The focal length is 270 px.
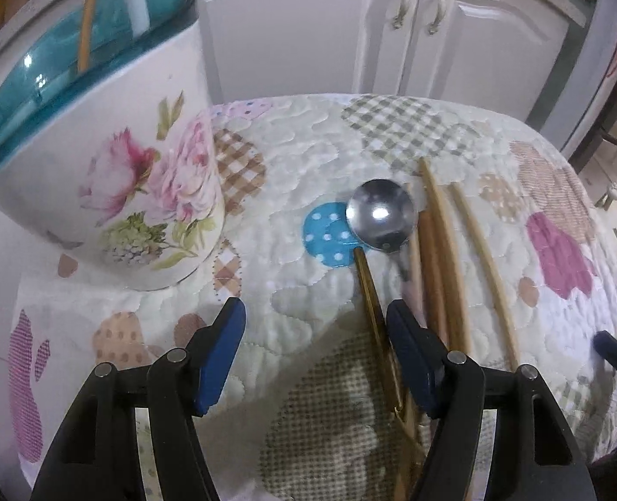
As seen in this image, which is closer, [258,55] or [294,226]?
[294,226]

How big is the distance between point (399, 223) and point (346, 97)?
0.153m

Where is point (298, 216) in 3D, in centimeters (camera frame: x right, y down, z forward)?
(-0.6, -2.0, 15.8)

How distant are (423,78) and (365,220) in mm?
479

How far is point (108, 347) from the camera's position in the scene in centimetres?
11.6

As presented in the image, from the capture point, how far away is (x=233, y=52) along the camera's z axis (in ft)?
1.127

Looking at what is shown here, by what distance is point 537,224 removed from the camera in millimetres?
157

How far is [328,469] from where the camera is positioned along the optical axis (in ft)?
0.304

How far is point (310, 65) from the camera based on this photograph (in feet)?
1.283

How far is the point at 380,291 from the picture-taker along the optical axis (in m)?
0.135

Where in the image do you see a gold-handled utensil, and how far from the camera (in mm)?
(372, 299), 130 mm

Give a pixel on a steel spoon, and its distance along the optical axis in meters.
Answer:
[380,214], 0.140 meters

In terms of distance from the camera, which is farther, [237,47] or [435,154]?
[237,47]

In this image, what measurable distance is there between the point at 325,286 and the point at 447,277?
0.066 meters

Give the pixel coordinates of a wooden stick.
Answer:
(88, 12)

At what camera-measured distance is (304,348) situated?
0.400ft

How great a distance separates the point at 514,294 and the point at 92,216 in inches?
8.47

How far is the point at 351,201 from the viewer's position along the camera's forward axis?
14.8 cm

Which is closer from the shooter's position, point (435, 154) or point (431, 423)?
point (431, 423)

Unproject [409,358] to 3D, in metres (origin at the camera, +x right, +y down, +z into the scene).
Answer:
(0.036, 0.039, 0.086)

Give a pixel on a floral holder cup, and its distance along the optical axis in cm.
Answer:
(113, 182), 6.5 cm
